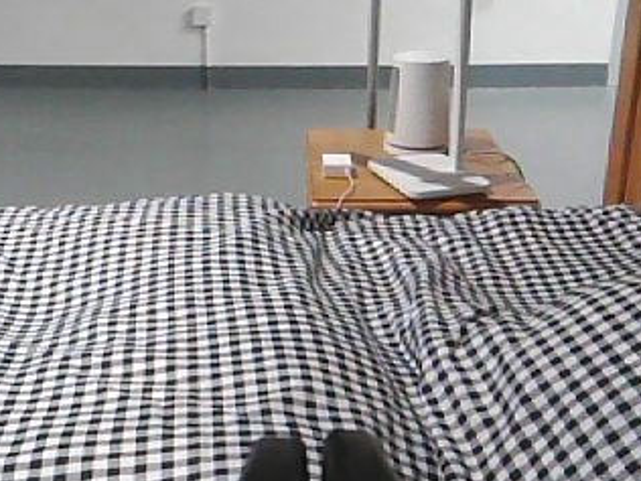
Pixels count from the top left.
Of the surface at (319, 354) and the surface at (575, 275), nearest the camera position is the surface at (319, 354).
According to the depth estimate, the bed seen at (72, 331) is 1.04 meters from the camera.
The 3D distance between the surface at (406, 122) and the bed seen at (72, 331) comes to 1.03 meters.
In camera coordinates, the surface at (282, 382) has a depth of 0.92 meters.
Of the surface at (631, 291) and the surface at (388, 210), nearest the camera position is the surface at (631, 291).
